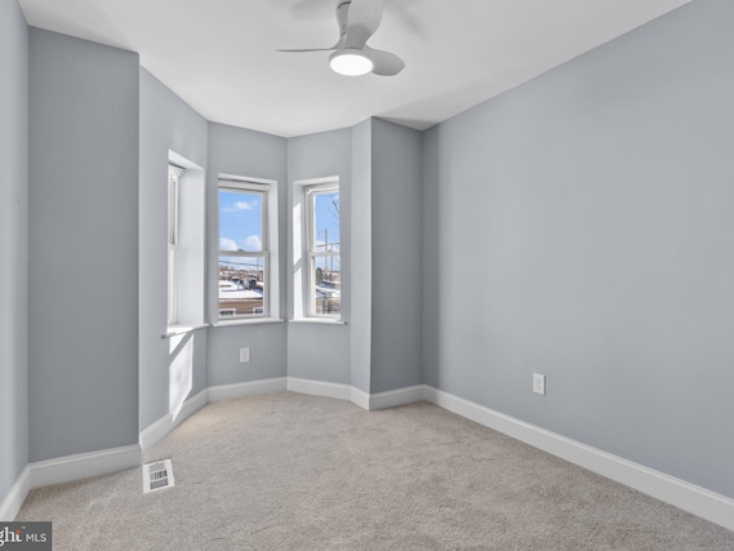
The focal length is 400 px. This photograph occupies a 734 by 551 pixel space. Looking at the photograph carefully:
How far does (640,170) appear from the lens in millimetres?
2142

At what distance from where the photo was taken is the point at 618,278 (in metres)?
2.24

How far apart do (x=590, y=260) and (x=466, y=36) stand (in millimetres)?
1497

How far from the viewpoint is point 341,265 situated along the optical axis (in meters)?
3.84

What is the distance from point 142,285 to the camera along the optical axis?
8.71 ft

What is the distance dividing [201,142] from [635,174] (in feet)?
10.8

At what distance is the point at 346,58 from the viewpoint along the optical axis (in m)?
2.01

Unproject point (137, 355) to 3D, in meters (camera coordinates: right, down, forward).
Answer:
(-1.41, 0.49, 2.49)

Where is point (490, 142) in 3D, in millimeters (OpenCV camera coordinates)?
(963, -1031, 3079)

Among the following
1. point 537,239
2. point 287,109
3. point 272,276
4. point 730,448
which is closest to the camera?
point 730,448

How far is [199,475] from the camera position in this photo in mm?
2348

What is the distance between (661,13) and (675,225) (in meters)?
1.09

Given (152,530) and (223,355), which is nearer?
(152,530)

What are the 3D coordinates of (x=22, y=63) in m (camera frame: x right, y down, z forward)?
(-1.80, -1.11, 2.14)

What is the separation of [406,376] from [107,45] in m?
3.25

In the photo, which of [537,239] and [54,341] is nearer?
[54,341]

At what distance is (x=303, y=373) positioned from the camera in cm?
397

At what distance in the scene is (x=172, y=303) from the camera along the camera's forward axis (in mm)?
3558

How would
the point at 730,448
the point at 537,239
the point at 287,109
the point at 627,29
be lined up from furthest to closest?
the point at 287,109 > the point at 537,239 > the point at 627,29 > the point at 730,448

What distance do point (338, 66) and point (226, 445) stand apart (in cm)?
248

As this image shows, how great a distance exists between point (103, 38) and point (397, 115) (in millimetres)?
2097

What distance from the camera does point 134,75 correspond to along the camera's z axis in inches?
98.3

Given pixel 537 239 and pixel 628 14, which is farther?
pixel 537 239
